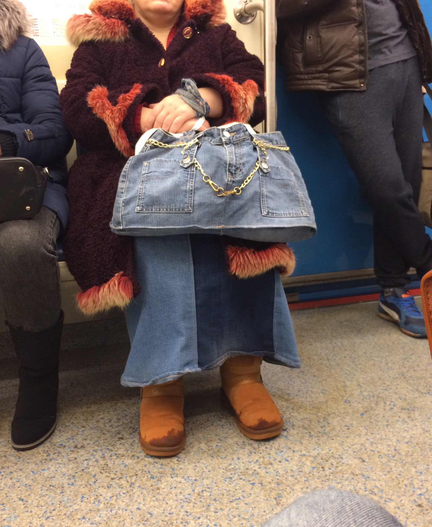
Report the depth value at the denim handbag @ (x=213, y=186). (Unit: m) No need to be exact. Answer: 1.44 metres
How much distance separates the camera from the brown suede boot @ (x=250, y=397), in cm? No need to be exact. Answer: 163 centimetres
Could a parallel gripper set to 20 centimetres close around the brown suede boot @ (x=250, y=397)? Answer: Yep
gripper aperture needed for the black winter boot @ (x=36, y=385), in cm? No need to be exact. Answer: 9 centimetres
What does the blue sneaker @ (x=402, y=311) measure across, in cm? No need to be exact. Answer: 10 centimetres
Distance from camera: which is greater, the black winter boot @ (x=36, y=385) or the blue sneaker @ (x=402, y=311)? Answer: The blue sneaker
